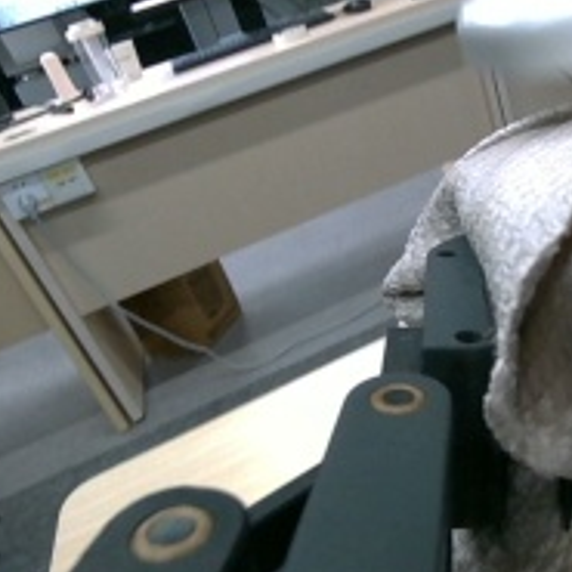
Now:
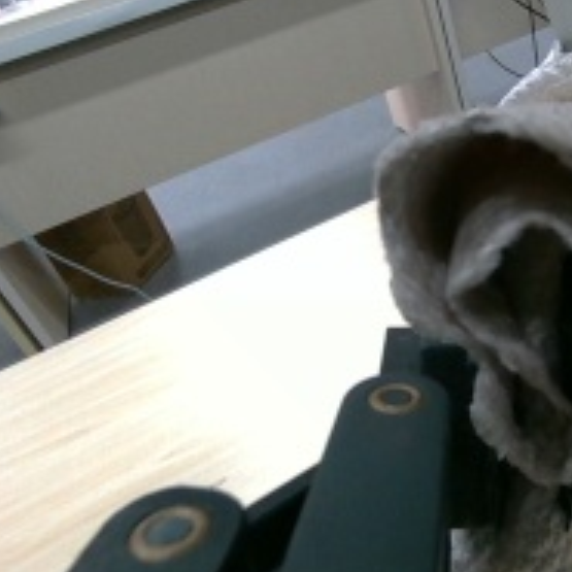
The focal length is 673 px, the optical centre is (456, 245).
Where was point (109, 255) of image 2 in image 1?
[183, 316]
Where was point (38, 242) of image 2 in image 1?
[122, 306]
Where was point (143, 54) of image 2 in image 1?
[226, 134]
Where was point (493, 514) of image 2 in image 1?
on the gripper
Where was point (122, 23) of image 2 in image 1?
[208, 108]
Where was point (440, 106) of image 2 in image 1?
hidden
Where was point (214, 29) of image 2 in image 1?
[290, 111]
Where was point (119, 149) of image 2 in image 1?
[199, 221]
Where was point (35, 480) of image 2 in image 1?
hidden
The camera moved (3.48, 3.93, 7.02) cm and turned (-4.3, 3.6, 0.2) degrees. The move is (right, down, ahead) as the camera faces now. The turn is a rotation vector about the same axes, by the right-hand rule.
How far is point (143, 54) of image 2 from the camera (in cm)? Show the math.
Same point in image 1: (226, 134)
Lens distortion: small
With the camera's turn undone = (226, 134) rotated by (4.3, -3.6, -0.2) degrees = (173, 79)
Shift in x = 173 - 143 = 30 px
Pixels from centre = 173 - 456 = -283 px
Depth = (focal length * move right - pixels from centre * move ahead) / shift = (673 * 3.48 - (-283) * 7.02) / 30 = (2342.04 - (-1986.66)) / 30 = 4328.7 / 30 = 144.3 cm
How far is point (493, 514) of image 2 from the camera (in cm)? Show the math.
Same point in image 1: it moves with the camera, so can't triangulate
Estimated depth ~ 8.0 cm
